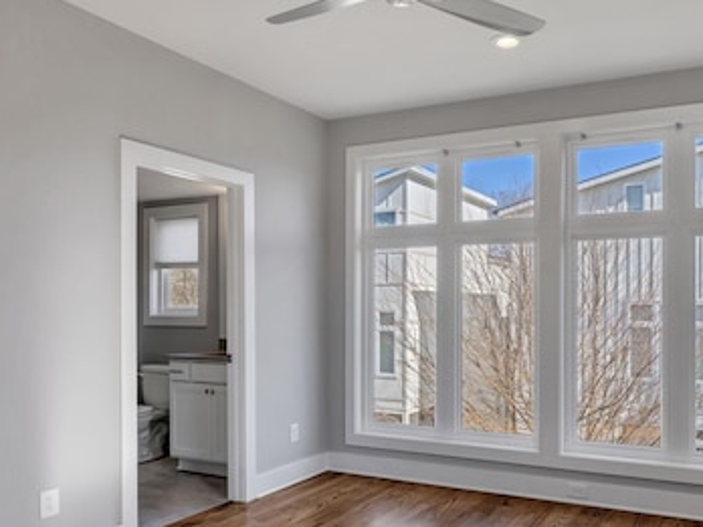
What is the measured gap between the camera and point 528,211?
162 inches

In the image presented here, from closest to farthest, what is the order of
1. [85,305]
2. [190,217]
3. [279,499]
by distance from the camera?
[85,305] < [279,499] < [190,217]

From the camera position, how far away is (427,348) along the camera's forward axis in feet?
14.8

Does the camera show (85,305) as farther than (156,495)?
No

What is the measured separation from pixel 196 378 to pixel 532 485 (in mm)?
2546

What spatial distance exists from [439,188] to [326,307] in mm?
1230

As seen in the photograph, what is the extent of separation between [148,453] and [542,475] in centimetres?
318

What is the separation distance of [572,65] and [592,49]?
24cm

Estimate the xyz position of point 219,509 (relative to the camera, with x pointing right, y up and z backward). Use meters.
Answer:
(-0.79, -1.52, -3.97)

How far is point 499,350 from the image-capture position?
4153 millimetres

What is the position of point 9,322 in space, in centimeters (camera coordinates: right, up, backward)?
(-142, -26, -299)

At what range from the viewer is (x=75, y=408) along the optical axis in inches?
127

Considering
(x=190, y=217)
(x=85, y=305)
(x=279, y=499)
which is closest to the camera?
(x=85, y=305)

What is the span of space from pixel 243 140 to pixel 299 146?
56cm

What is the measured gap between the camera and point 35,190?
3120 millimetres

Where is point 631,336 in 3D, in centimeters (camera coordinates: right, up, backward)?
(172, -45, -365)

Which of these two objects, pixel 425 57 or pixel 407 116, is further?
pixel 407 116

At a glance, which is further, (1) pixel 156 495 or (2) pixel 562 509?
(1) pixel 156 495

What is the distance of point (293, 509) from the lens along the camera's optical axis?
3.86 m

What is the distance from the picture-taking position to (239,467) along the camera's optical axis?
13.5 feet

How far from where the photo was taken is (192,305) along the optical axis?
6277mm

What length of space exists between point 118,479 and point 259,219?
1.76m

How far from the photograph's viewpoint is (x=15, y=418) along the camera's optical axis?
2987mm
